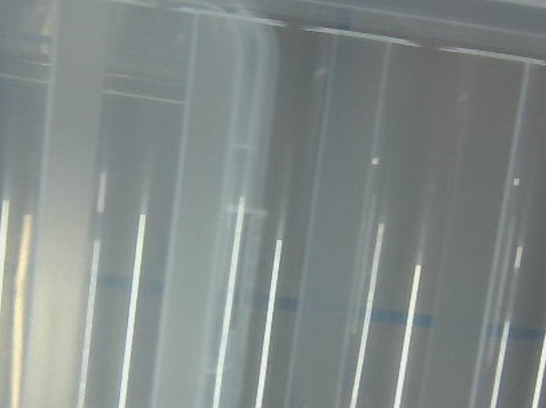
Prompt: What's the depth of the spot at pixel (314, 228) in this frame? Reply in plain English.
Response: From the lens, the spot at pixel (314, 228) is about 45.8 cm away.

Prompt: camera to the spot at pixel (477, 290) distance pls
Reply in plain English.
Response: From where the picture was taken, the spot at pixel (477, 290) is about 45.2 cm away.

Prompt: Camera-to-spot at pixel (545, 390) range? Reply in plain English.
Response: From where the picture was taken, the spot at pixel (545, 390) is about 45.0 cm away.

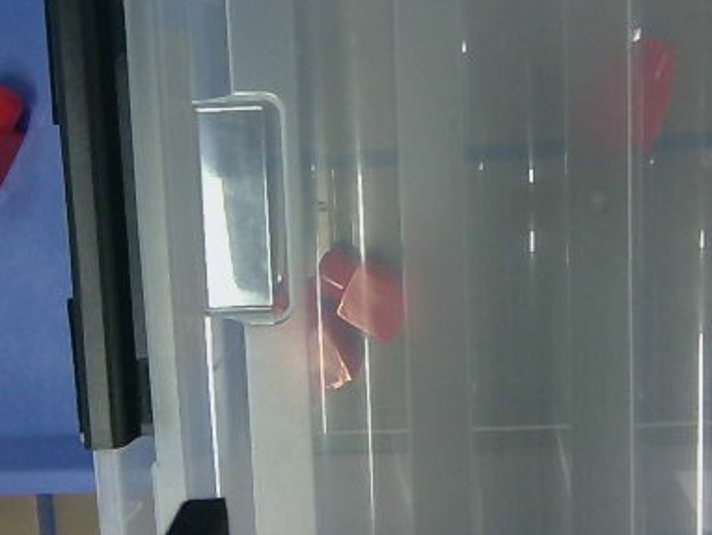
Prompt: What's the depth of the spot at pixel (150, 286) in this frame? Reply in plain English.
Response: From the lens, the spot at pixel (150, 286) is about 33.3 cm away.

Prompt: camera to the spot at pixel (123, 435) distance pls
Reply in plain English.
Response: From where the picture was taken, the spot at pixel (123, 435) is about 34.1 cm away.

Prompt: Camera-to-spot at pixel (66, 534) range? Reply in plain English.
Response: From where the picture was taken, the spot at pixel (66, 534) is about 54.5 cm away.

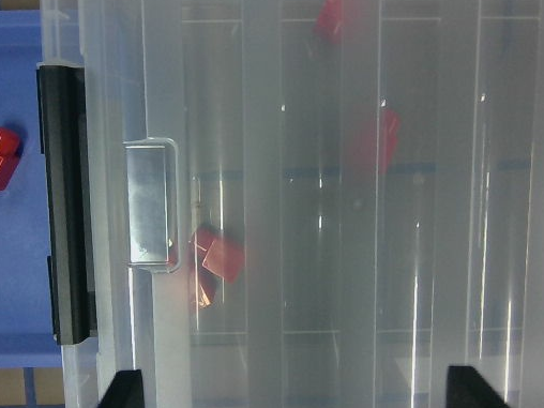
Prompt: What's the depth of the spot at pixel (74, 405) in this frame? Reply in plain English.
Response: From the lens, the spot at pixel (74, 405) is about 32.3 cm away.

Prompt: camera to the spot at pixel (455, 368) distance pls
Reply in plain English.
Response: From where the picture was taken, the spot at pixel (455, 368) is about 14.2 cm away.

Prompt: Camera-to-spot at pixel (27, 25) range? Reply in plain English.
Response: From where the picture was taken, the spot at pixel (27, 25) is about 42.9 cm away.

